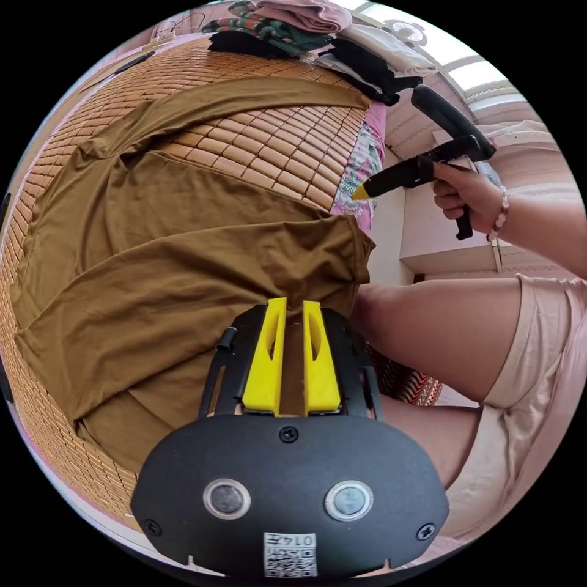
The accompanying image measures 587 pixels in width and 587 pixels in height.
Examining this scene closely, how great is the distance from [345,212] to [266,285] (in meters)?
0.169

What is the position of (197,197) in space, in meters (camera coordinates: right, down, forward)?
(-0.113, -0.119, 0.161)

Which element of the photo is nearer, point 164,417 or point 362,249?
point 164,417

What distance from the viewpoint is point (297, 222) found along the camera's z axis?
0.636 ft

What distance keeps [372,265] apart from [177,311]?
1111mm

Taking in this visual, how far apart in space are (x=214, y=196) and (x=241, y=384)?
7.90 inches

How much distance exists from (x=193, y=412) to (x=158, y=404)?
4.5 centimetres

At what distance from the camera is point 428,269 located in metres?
1.072

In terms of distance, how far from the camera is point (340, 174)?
0.232m

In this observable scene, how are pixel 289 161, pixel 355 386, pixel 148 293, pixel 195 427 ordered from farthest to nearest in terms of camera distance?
1. pixel 289 161
2. pixel 148 293
3. pixel 355 386
4. pixel 195 427

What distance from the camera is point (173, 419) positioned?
150 millimetres

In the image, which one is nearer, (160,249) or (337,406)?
(337,406)

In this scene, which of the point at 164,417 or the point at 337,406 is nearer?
the point at 337,406

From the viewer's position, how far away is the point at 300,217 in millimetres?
204

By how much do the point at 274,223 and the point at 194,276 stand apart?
0.351 feet

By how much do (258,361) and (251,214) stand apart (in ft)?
0.556

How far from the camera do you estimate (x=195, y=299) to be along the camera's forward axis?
0.161 metres

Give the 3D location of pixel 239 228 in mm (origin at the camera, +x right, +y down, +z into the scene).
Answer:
(-60, -78, 175)

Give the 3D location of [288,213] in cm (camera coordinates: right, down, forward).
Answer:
(-0.8, -10.8, 19.8)

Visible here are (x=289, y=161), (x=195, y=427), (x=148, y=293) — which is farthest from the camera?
(x=289, y=161)

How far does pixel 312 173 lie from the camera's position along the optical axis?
21.1 cm

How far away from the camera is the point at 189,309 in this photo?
0.519 feet

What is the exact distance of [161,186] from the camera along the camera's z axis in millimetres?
143
